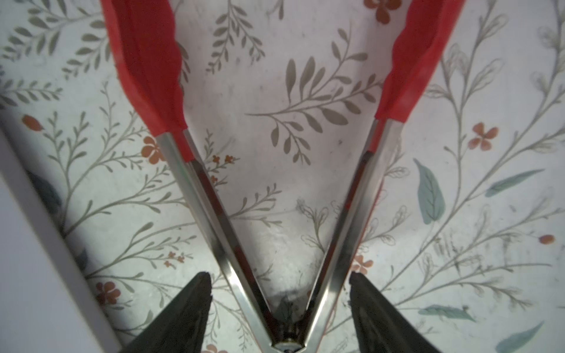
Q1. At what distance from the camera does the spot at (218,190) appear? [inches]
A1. Maybe 4.2 inches.

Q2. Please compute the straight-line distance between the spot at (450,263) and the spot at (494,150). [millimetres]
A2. My estimate is 62 millimetres.

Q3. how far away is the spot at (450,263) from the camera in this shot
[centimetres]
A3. It's roughly 11.3 centimetres from the lens.

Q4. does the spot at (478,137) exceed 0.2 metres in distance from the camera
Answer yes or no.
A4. no

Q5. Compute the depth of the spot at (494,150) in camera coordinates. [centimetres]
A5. Around 10.0 centimetres.

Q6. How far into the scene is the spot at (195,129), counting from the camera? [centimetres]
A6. About 10.1 centimetres from the camera.

